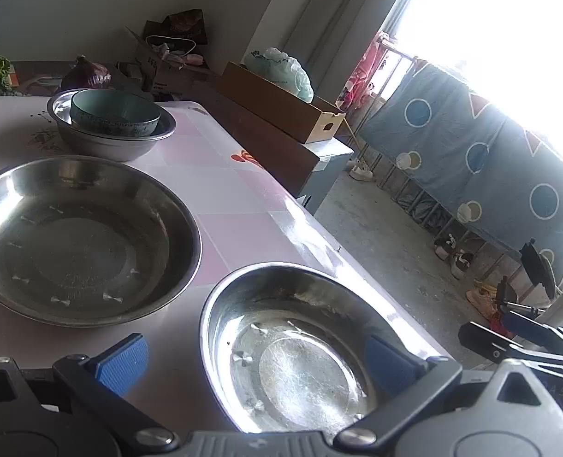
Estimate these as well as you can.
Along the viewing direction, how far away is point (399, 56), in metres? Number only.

2.39

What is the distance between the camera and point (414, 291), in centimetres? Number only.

156

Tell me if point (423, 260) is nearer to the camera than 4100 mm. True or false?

true

